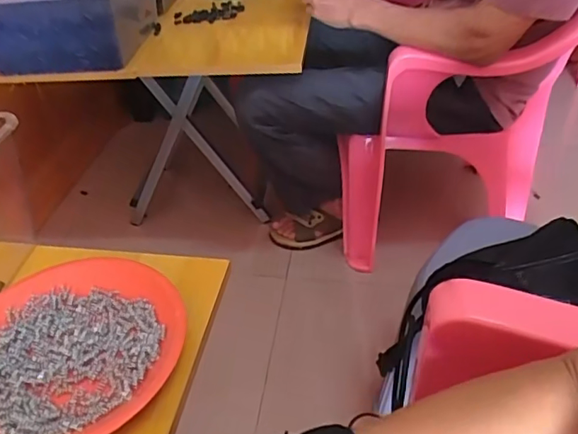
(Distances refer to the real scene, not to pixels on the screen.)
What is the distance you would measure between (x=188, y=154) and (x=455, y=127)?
2.687ft

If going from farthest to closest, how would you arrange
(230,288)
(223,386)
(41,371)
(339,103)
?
1. (230,288)
2. (223,386)
3. (339,103)
4. (41,371)

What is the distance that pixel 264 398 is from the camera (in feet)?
3.509

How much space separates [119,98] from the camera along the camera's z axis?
1.659 m

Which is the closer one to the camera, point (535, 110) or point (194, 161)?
point (535, 110)

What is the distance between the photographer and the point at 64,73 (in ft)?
3.058

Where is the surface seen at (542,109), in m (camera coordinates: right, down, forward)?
(0.482, -0.206, 1.041)

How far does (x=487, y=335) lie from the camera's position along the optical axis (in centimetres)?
46.1

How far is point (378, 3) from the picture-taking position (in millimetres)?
923

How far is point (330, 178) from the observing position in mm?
1222

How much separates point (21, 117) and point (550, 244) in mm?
1336

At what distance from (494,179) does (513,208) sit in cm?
9.1

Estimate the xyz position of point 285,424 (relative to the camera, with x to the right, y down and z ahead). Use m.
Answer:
(-0.008, 0.403, 1.045)

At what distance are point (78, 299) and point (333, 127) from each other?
0.656 meters

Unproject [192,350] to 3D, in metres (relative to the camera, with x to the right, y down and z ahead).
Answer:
(-0.084, 0.116, 0.463)

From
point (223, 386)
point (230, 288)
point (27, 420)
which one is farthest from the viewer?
point (230, 288)

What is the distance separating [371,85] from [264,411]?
2.159 feet

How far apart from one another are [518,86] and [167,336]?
849 millimetres

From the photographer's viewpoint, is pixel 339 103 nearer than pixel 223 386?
Yes

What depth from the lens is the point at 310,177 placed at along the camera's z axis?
120.7 centimetres

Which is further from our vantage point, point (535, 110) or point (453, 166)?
point (453, 166)

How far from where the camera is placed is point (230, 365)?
3.614ft

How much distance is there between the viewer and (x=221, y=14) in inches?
43.15
